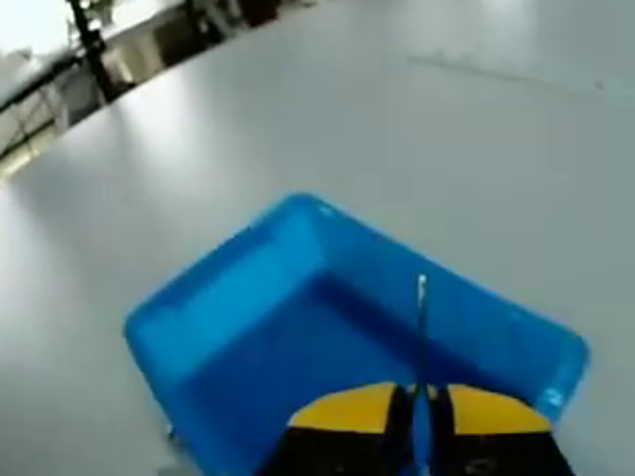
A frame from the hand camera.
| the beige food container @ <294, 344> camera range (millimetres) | not found |
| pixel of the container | <314, 326> |
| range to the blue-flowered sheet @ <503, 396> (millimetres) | not visible |
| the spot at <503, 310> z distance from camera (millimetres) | 146 |
